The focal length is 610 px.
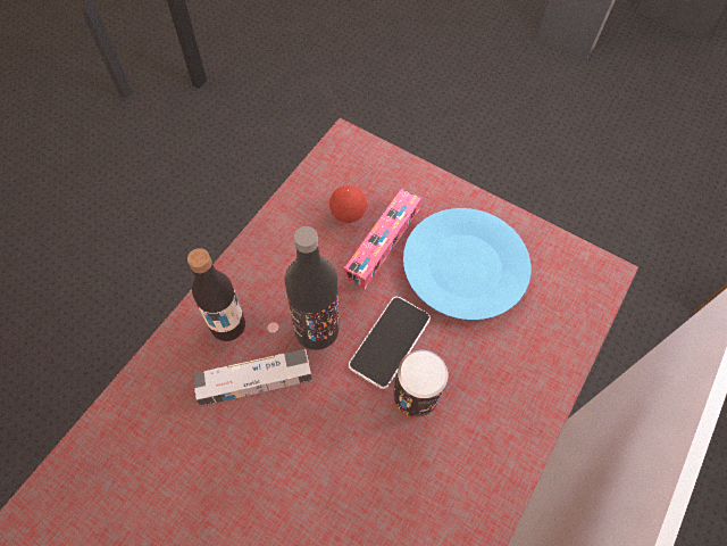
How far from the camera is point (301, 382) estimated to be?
3.240ft

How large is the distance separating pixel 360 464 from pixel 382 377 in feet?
0.465

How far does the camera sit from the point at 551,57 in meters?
2.570

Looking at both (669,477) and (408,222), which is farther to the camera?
(408,222)

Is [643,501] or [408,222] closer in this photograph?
[643,501]

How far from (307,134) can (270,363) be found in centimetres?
153.4

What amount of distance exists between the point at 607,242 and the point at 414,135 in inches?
32.12

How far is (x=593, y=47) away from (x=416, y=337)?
6.803ft

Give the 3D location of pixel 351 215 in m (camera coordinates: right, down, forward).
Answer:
(-0.022, -0.104, 1.096)

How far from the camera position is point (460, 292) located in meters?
1.070

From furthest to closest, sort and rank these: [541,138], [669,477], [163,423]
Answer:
[541,138]
[163,423]
[669,477]

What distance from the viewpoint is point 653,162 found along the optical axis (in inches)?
91.11

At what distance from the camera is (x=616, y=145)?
7.710ft

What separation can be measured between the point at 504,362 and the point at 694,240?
149.6 cm

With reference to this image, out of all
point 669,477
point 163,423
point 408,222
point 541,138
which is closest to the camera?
point 669,477

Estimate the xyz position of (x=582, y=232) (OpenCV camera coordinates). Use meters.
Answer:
(0.778, -0.143, 2.156)

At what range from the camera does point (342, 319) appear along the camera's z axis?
3.431 feet

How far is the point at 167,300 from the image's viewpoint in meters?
1.994

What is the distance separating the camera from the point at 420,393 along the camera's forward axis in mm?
874

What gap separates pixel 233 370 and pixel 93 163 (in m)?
1.621

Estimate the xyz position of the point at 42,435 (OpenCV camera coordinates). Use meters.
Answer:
(-0.943, 0.476, 1.780)

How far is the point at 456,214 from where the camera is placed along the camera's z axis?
1.133 metres

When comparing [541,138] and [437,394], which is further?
[541,138]
